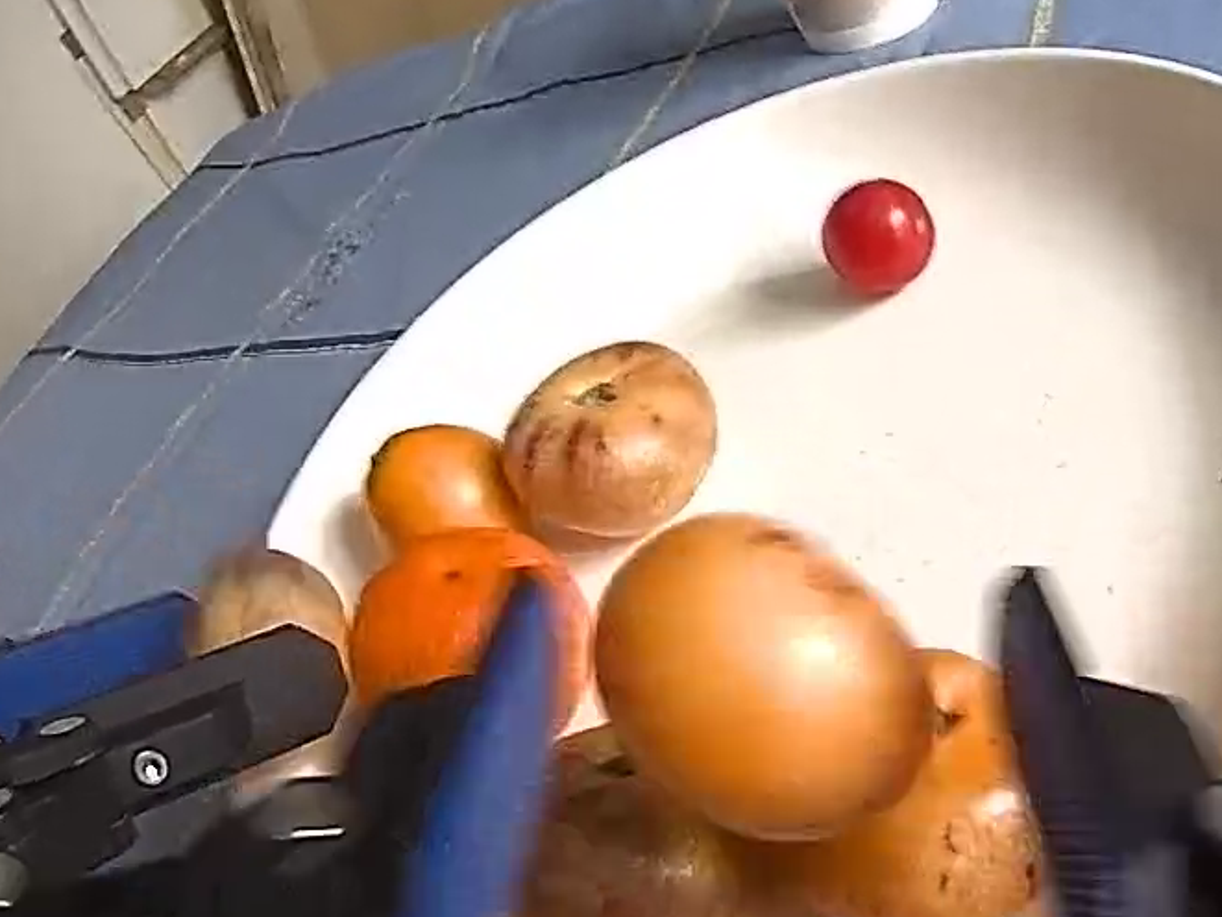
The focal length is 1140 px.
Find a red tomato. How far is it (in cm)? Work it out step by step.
Position in the image: (882, 237)
Endpoints: (832, 269), (924, 203)
Apparent size = sqrt((924 - 832)^2 + (269 - 203)^2) = 113 px
Physical size ≈ 2.6 cm
Distance = focal length * physical size / apparent size = 1140 * 2.6 / 113 = 26.2 cm
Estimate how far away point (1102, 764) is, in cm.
8.3
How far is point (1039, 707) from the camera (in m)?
0.095
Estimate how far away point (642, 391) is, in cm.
23.3
